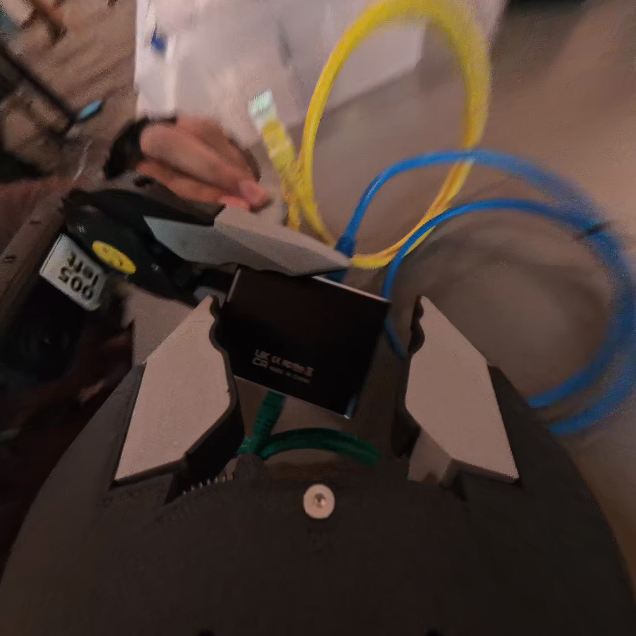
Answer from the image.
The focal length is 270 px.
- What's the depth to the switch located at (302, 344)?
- 12.4 cm.
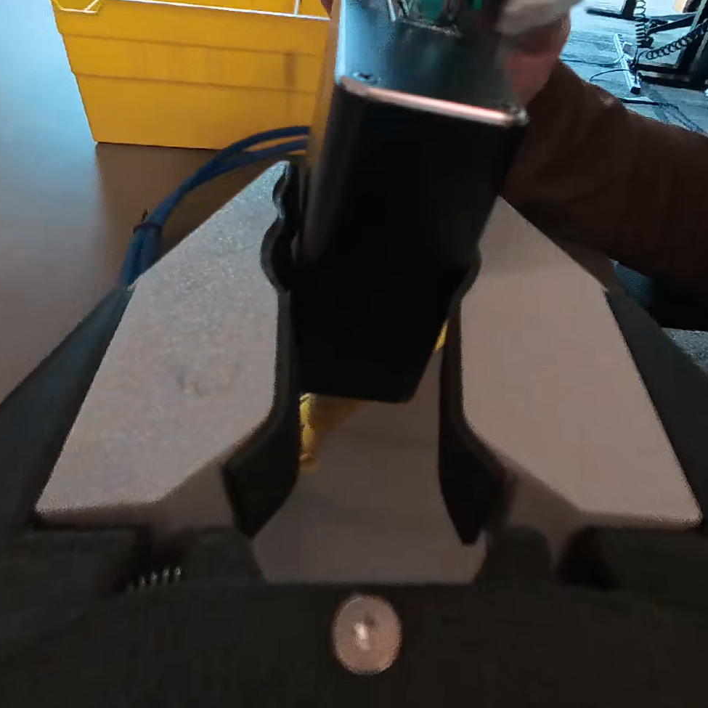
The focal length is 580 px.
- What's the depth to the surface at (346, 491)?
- 23.7 cm.
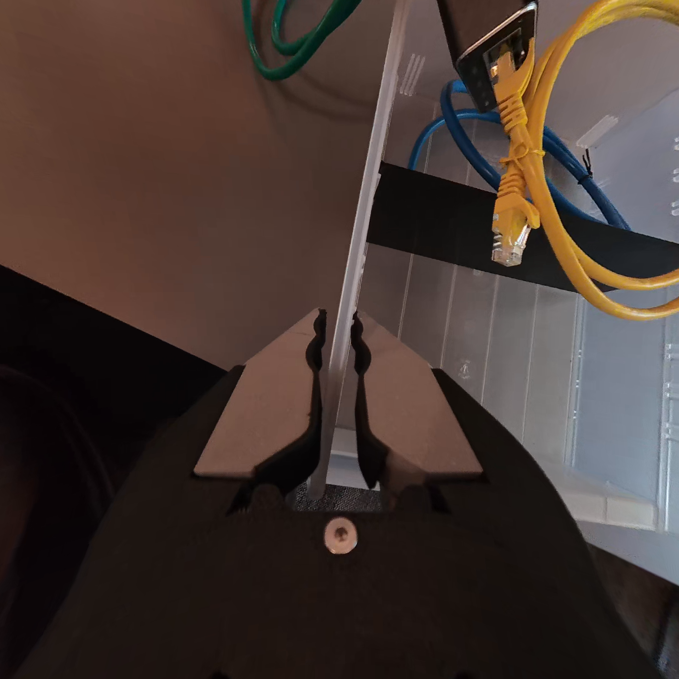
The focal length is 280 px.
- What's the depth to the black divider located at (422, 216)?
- 17.4 cm.
